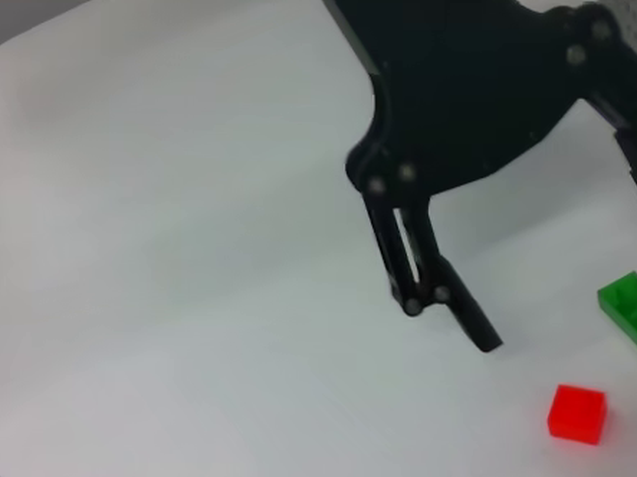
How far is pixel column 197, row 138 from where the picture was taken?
49.1 centimetres
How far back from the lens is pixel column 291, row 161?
44.7 centimetres
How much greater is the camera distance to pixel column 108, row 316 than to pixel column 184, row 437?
6.6 centimetres
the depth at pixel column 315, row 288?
37.8 centimetres
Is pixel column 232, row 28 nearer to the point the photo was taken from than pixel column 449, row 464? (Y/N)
N
